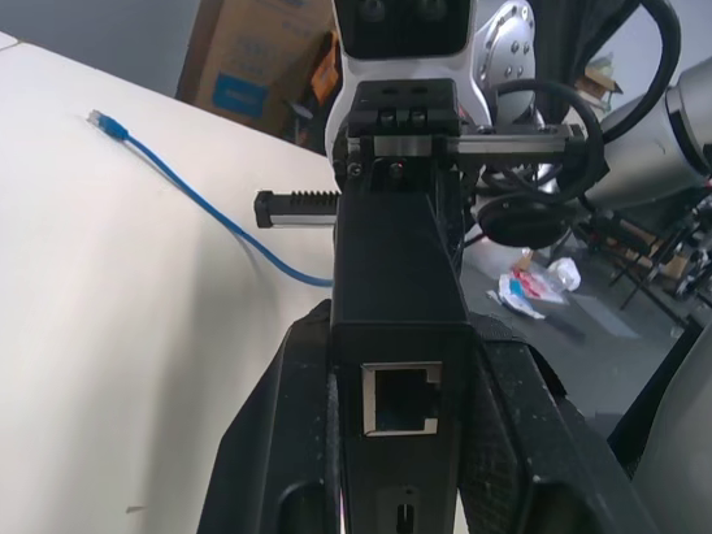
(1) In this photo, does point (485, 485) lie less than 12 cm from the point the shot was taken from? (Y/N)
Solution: Y.
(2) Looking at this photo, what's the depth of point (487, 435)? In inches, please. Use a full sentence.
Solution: In camera coordinates, point (487, 435) has a depth of 2.7 in.
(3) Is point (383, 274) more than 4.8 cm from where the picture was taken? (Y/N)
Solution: Y.
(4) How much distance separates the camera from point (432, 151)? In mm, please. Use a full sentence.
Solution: The estimated depth of point (432, 151) from the camera is 160 mm.
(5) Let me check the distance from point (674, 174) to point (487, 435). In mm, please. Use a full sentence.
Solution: The segment joining point (674, 174) and point (487, 435) has a length of 289 mm.
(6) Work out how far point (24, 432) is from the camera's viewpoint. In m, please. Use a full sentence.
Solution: The z-distance from the camera to point (24, 432) is 0.192 m.
